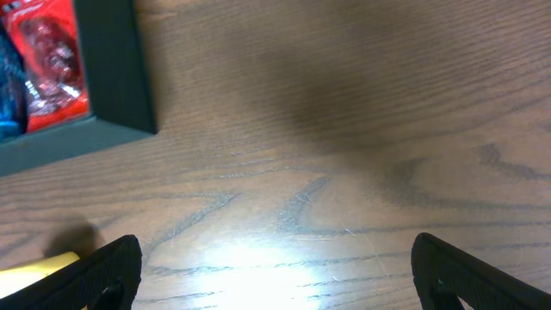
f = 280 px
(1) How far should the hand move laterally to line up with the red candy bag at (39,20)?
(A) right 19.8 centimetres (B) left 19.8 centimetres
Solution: (B)
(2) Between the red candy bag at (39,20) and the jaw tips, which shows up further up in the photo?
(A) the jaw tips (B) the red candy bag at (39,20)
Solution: (B)
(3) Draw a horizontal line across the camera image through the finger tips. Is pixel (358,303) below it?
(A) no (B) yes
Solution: (B)
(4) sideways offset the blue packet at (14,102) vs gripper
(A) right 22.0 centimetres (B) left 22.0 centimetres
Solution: (B)
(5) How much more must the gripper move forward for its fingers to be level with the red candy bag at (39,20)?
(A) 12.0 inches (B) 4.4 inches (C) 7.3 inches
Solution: (C)
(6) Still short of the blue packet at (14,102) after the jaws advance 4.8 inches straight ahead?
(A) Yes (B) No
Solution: (A)
